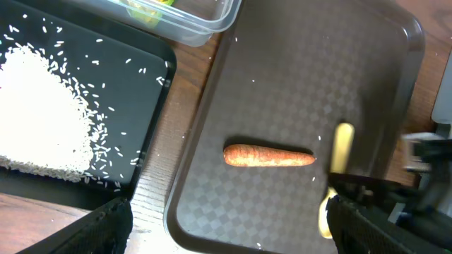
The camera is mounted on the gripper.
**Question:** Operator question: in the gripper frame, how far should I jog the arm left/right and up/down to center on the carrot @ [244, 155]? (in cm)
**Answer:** Go 2 centimetres right and 8 centimetres down.

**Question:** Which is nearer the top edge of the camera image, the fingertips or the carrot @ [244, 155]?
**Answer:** The carrot @ [244, 155] is closer to the top edge than the fingertips.

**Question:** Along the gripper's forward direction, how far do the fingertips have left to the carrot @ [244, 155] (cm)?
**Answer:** 17 centimetres or so.

